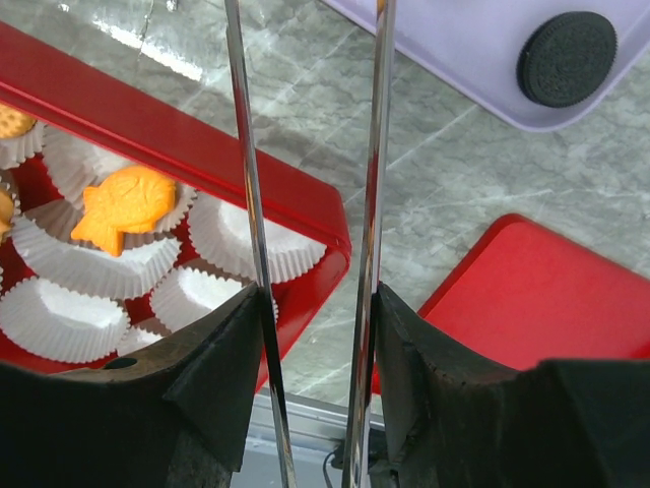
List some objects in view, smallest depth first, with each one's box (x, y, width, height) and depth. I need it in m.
1. red box: [0, 22, 351, 351]; 0.166 m
2. white paper cupcake liner: [0, 121, 45, 49]; 0.199 m
3. black round cookie: [517, 12, 101, 96]; 0.200 m
4. lavender plastic tray: [323, 0, 327, 132]; 0.206 m
5. white paper cupcake liner: [43, 126, 153, 106]; 0.213 m
6. orange fish-shaped cracker: [71, 166, 105, 91]; 0.218 m
7. white paper cupcake liner: [13, 200, 168, 99]; 0.231 m
8. white paper cupcake liner: [188, 193, 138, 90]; 0.250 m
9. white paper cupcake liner: [0, 278, 130, 85]; 0.280 m
10. white paper cupcake liner: [150, 266, 93, 66]; 0.283 m
11. red box: [418, 215, 232, 155]; 0.313 m

